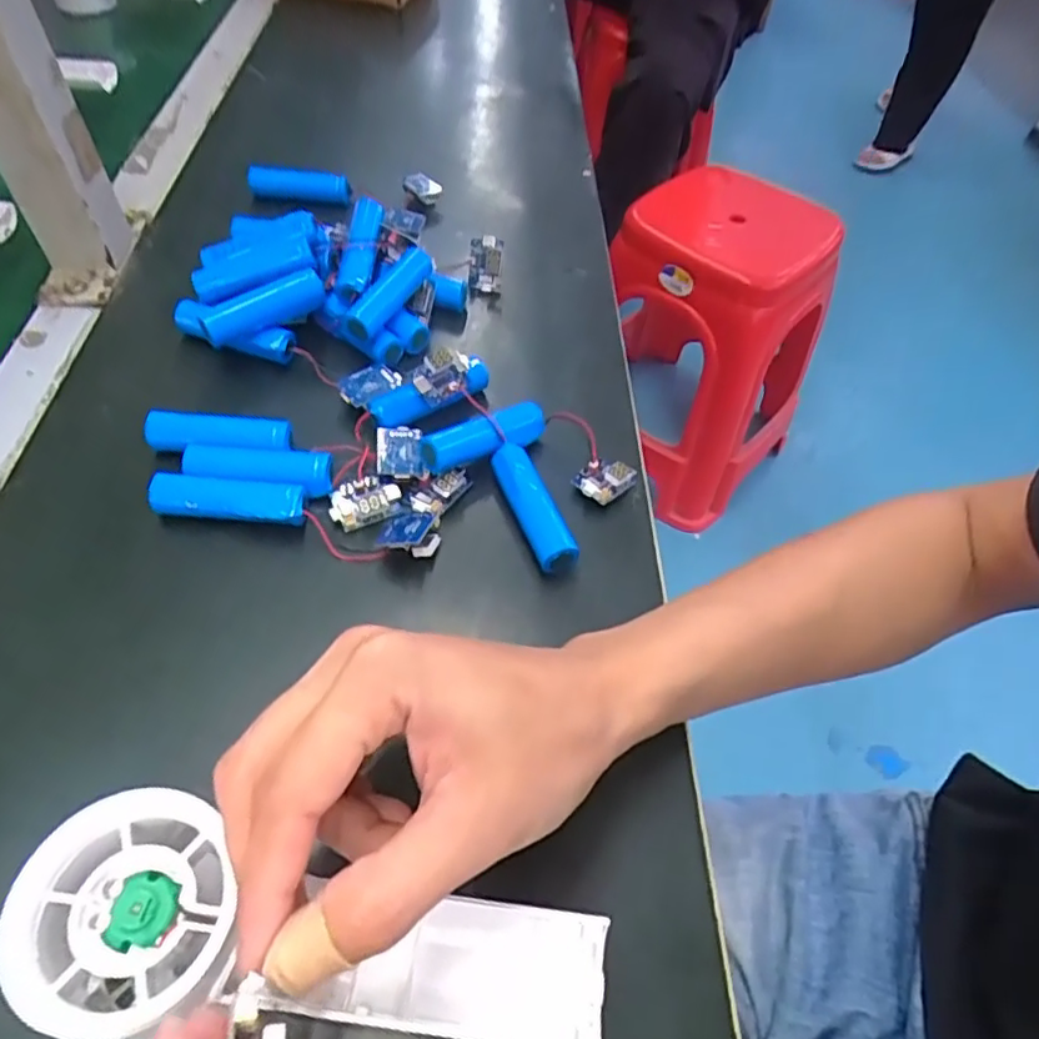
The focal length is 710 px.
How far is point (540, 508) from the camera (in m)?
0.32
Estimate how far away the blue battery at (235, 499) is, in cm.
32.3
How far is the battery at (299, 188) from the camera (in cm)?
49.1
